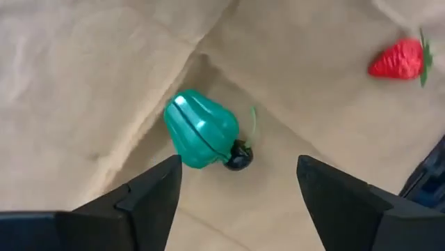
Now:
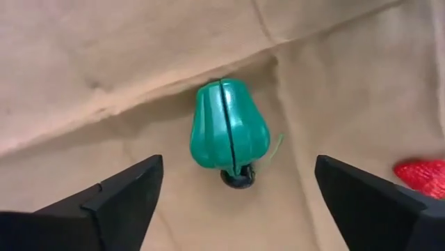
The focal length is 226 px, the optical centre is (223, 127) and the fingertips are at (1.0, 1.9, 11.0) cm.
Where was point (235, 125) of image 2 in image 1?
[200, 126]
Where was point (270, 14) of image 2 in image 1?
[178, 26]
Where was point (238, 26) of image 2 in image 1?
[161, 50]
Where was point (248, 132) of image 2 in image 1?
[213, 125]
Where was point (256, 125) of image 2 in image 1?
[217, 116]
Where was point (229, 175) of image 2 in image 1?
[226, 162]
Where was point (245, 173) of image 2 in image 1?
[239, 154]
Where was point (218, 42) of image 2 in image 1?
[157, 70]
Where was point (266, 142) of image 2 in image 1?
[235, 124]
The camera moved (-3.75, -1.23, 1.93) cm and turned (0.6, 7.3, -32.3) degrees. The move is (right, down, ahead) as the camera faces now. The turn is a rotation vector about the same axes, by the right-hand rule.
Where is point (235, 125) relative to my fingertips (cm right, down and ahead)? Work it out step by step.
Match in image 1: (200, 126)
Lens distortion: small
With the camera's turn undone = (200, 126) rotated by (-0.6, -7.3, 32.3) degrees = (175, 108)
Disparity in x = 175 - 235 = -60 px
Pixels from centre = 175 - 223 = -48 px
Depth = (focal length · move right - pixels from centre · move ahead) / disparity = (226 · (-3.75) - (-48) · 1.93) / (-60) = (-847.5 - (-92.64)) / (-60) = -754.86 / (-60) = 12.6 cm
Right of the camera = (x - centre x) · depth / focal length = (235 - 223) · 12.6 / 226 = 0.7 cm
Down from the camera = (y - centre y) · depth / focal length = (125 - 127) · 12.6 / 226 = -0.1 cm
From the fingertips = (right, down, depth) - fingertips = (0.7, -0.1, 12.6) - (1.0, 1.9, 11.0) = (-0.3, -2.0, 1.6) cm
Between the fingers? no
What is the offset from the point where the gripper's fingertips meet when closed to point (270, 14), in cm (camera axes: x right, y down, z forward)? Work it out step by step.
Match in image 1: (178, 26)
Lens distortion: small
With the camera's turn undone = (178, 26) rotated by (-0.6, -7.3, 32.3) degrees = (211, 11)
Disparity in x = 211 - 270 = -59 px
Pixels from centre = 211 - 223 = -12 px
Depth = (focal length · move right - pixels from centre · move ahead) / disparity = (226 · (-3.75) - (-12) · 1.93) / (-59) = (-847.5 - (-23.16)) / (-59) = -824.34 / (-59) = 14.0 cm
Right of the camera = (x - centre x) · depth / focal length = (270 - 223) · 14.0 / 226 = 2.9 cm
Down from the camera = (y - centre y) · depth / focal length = (14 - 127) · 14.0 / 226 = -7.0 cm
From the fingertips = (right, down, depth) - fingertips = (2.9, -7.0, 14.0) - (1.0, 1.9, 11.0) = (1.9, -8.9, 3.0) cm
Between the fingers? no
